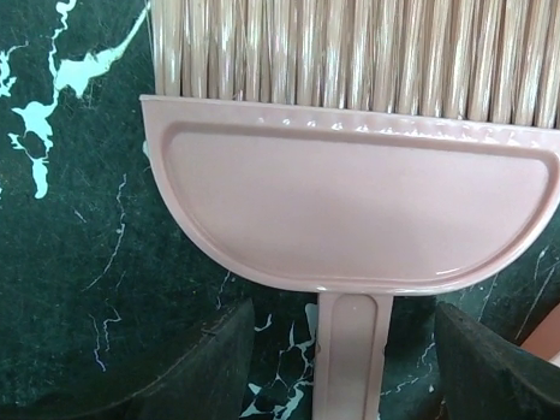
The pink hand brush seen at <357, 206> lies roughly 3.6 centimetres from the fingertips.
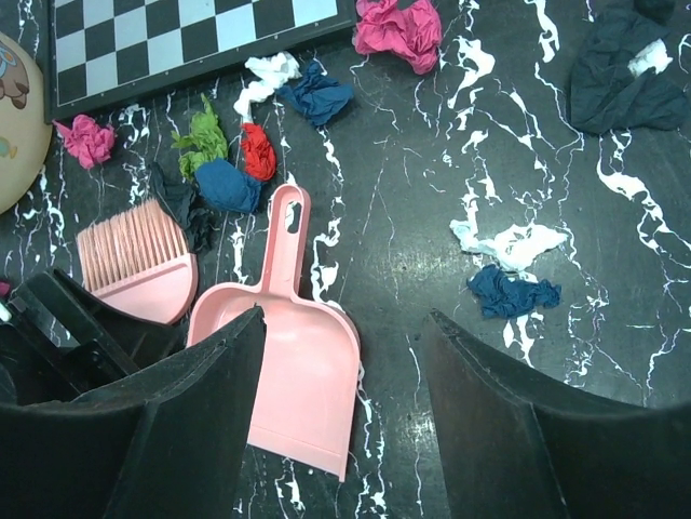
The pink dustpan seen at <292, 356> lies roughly 19.4 centimetres from the fingertips.
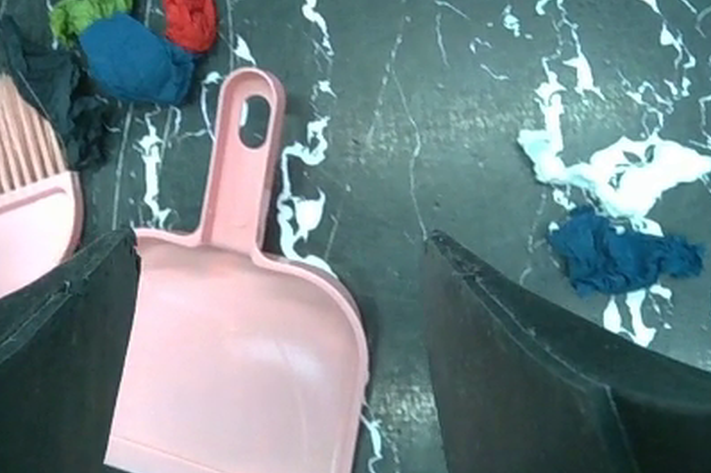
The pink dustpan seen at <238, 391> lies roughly 20.3 centimetres from the fingertips.
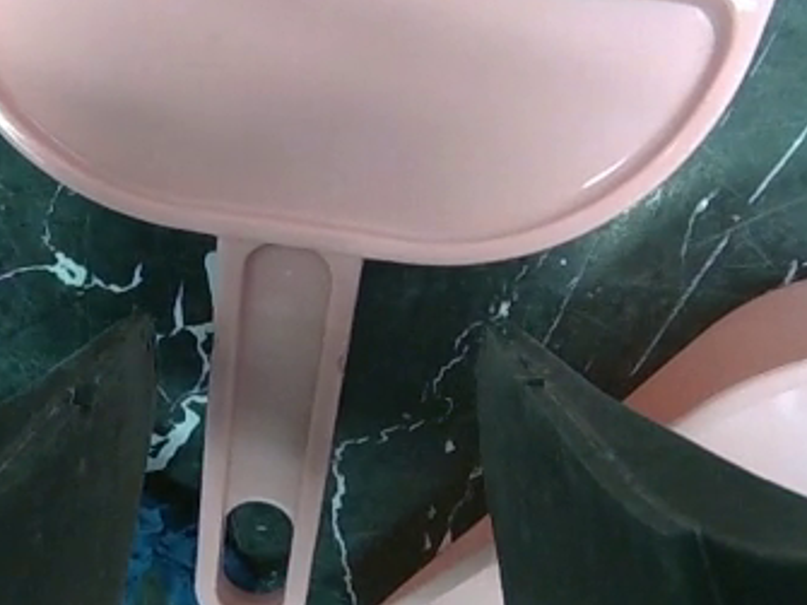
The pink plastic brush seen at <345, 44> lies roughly 4.7 centimetres from the fingertips.
